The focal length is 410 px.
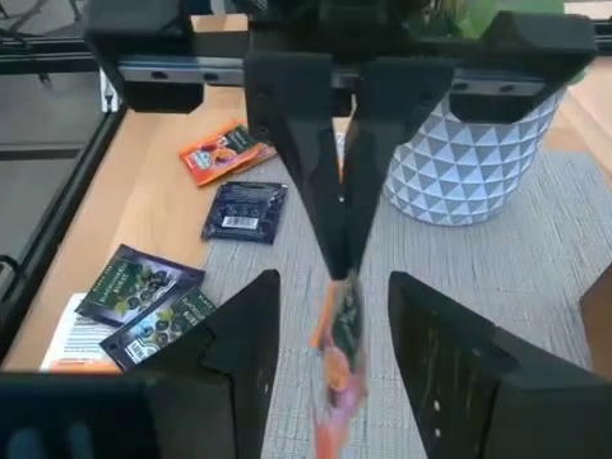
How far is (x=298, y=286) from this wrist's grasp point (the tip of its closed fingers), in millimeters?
218

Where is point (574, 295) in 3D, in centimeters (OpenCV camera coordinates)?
(20.3, 5.0, 31.5)

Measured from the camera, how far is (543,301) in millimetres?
312

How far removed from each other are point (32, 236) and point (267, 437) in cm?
27.5

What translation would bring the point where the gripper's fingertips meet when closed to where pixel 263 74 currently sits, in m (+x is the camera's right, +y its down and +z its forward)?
(-0.023, -0.071, 0.032)

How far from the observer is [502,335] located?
0.073 metres

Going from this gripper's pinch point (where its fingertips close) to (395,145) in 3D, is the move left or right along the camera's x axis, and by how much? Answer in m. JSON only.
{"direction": "right", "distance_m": 0.025}

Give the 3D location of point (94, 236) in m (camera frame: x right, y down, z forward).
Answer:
(-0.189, 0.006, 0.364)

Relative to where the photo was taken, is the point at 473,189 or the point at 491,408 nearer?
the point at 491,408

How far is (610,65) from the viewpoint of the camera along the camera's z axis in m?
0.555

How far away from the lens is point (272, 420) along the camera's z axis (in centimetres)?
25.8

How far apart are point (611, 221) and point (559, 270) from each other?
0.085 meters

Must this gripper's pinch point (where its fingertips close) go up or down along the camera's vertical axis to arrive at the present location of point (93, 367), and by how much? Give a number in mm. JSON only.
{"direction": "down", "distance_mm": 76}

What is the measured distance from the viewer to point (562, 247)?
34.7cm

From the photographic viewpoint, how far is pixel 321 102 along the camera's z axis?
0.146m

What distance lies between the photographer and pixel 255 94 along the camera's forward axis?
15.1cm

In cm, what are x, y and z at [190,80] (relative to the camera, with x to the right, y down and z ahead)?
(-4.7, -6.0, 16.6)

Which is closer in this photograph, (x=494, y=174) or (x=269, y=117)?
(x=269, y=117)

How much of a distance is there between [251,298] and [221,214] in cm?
29.9

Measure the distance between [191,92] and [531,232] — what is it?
1.008 feet

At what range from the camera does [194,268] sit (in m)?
0.328

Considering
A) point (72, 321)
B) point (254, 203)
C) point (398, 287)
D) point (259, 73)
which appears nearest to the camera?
point (398, 287)

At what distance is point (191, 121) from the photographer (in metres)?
0.485

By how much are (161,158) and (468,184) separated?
1.008 feet

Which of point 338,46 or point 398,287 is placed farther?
point 338,46

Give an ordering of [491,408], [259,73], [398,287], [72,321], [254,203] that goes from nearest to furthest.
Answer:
[491,408]
[398,287]
[259,73]
[72,321]
[254,203]

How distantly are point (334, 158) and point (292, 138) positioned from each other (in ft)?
0.055
